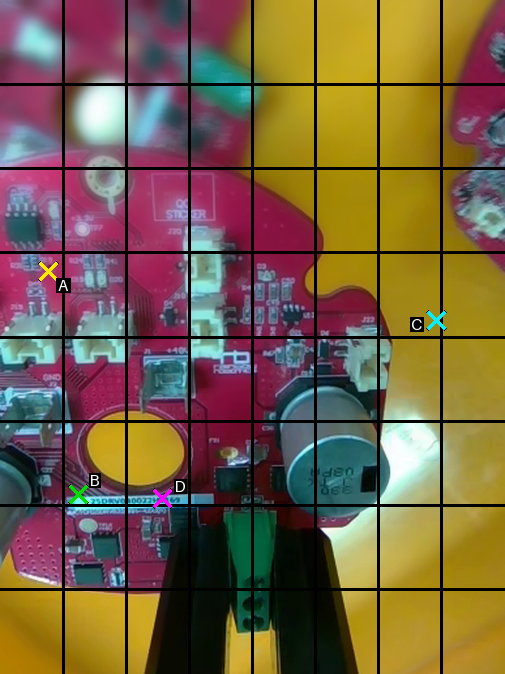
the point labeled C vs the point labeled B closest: the point labeled B
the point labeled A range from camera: 0.088 m
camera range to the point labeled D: 0.110 m
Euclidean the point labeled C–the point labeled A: 0.107 m
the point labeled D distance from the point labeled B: 0.017 m
